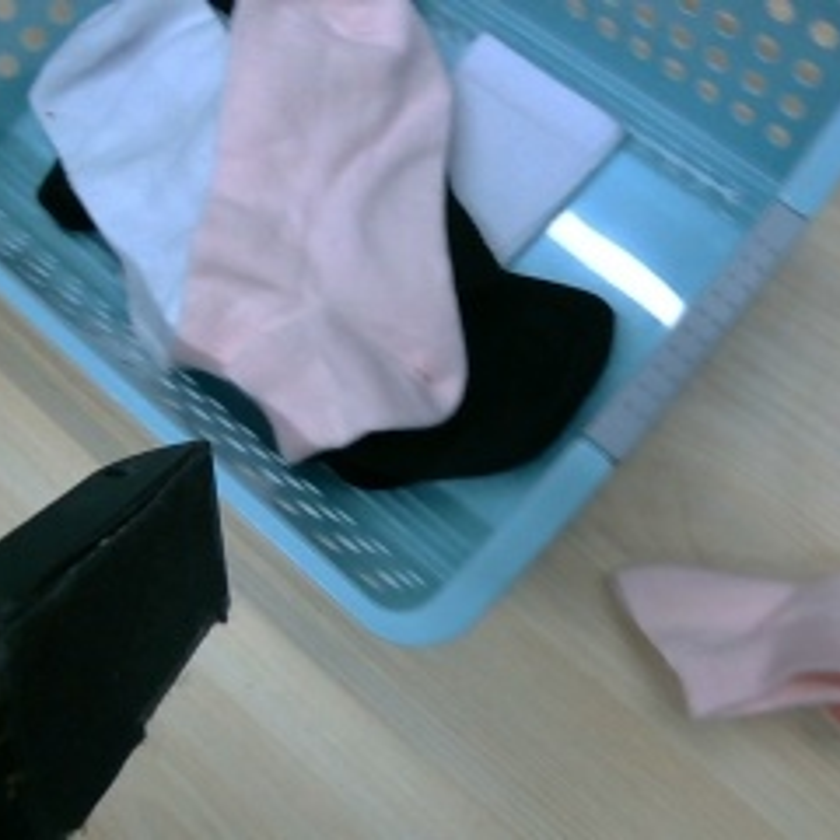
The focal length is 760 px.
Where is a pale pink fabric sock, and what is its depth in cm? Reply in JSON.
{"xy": [320, 306], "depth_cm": 24.0}
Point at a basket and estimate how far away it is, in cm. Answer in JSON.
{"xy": [750, 85], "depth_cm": 25.3}
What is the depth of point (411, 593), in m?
0.204
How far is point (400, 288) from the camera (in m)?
0.246
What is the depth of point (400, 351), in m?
0.246
